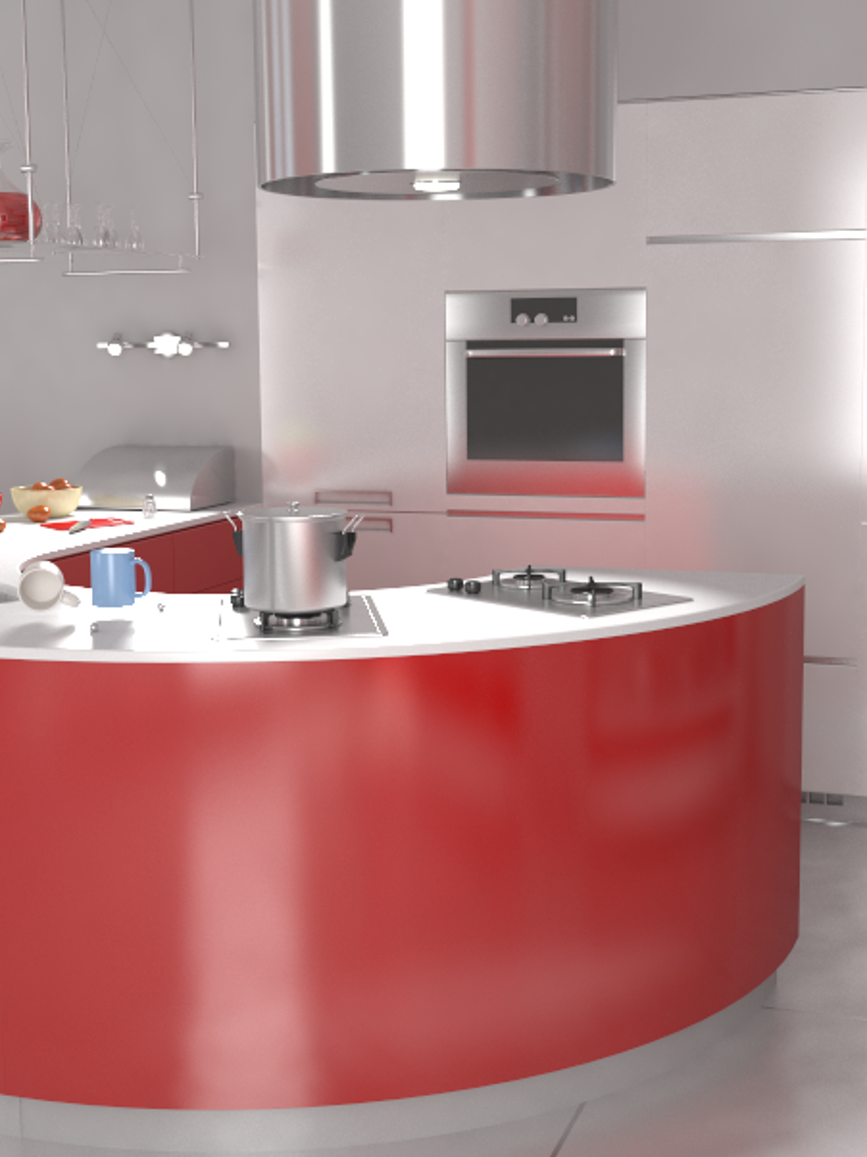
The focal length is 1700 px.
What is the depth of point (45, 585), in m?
3.053
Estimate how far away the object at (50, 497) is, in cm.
493.1
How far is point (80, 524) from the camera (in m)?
4.693
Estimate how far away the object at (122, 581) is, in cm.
313.2
